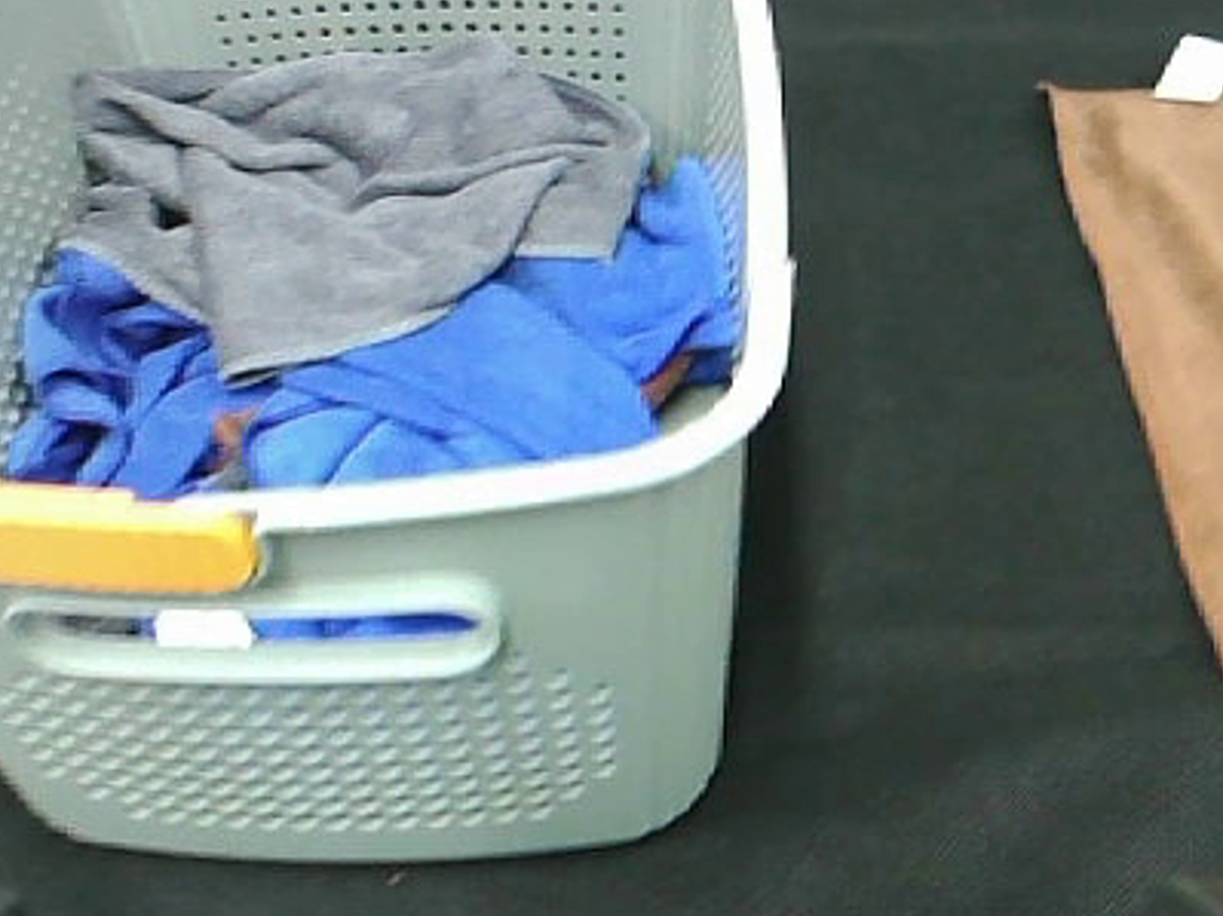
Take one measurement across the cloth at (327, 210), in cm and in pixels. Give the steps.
True size ≈ 22.1 cm
Edges: (74, 235), (638, 181)
Apparent size = sqrt((638 - 74)^2 + (235 - 181)^2) = 567 px
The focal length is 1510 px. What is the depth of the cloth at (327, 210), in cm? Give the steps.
Depth = focal length * true size / apparent size = 1510 * 22.1 / 567 = 58.9 cm
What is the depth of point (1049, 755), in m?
0.50
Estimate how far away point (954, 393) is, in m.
0.61
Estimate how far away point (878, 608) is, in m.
0.54
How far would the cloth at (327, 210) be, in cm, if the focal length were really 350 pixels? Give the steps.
Depth = focal length * true size / apparent size = 350 * 22.1 / 567 = 13.6 cm
